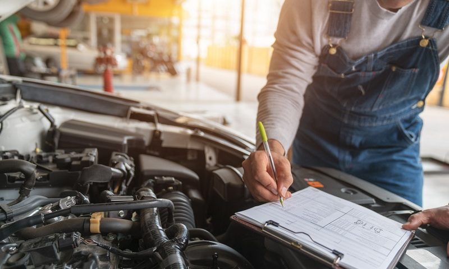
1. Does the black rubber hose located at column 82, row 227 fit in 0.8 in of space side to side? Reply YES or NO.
NO
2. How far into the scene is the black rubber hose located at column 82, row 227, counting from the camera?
44.0 in
